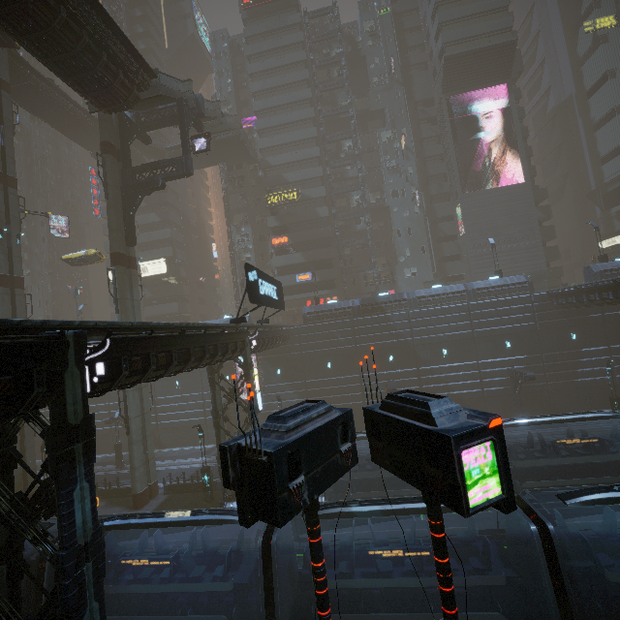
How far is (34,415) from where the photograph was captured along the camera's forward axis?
25.8 ft

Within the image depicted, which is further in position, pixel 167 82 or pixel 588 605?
pixel 167 82

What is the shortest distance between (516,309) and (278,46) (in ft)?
163

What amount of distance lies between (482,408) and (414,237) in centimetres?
2491

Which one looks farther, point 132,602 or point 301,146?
point 301,146

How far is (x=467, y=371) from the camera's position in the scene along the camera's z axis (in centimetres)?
3181

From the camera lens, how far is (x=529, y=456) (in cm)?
1622

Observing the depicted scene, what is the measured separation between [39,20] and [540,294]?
4153 cm

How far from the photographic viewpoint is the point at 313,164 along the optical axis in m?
45.3

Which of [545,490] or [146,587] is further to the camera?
[545,490]

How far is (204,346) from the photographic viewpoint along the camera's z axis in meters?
14.7

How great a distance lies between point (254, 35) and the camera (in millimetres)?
47500

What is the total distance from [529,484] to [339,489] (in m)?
9.72

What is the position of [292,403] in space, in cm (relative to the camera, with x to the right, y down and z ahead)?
(-196, 1024, 3397)

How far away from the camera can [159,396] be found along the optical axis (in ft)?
120

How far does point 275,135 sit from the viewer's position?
46406mm

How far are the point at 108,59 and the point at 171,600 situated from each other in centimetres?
2802

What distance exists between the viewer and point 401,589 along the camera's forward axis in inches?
449

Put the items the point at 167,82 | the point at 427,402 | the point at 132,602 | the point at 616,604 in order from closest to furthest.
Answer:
the point at 427,402, the point at 616,604, the point at 132,602, the point at 167,82

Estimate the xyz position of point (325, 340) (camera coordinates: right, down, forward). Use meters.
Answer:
(1.64, 3.33, 33.88)

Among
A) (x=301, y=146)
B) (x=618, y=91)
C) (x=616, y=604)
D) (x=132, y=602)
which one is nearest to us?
(x=616, y=604)

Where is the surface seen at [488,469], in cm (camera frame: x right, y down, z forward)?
(286, 255, 496)

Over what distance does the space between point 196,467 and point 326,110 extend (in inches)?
1949
